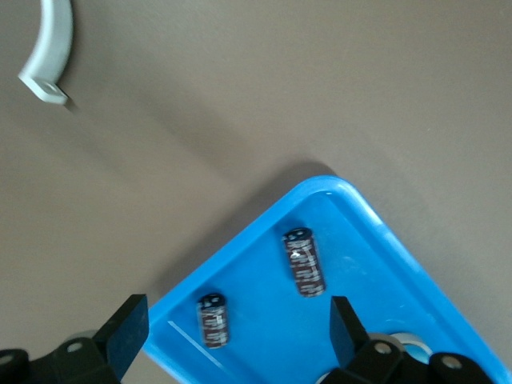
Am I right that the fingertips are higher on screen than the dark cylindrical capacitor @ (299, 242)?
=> No.
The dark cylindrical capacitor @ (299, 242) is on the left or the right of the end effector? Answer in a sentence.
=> Relative to the end effector, the dark cylindrical capacitor @ (299, 242) falls on the right.
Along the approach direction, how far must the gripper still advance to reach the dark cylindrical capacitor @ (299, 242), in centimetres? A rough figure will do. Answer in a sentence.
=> The dark cylindrical capacitor @ (299, 242) lies ahead of the gripper tips, along the gripper axis, by 11cm.
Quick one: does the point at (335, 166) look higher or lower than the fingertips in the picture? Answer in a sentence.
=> In the picture, the point at (335, 166) appears higher than the fingertips.
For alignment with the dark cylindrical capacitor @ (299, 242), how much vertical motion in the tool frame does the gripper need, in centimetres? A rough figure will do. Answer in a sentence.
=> In the eye-in-hand camera, the up/down gap between the gripper's aim and the dark cylindrical capacitor @ (299, 242) is 1cm up.
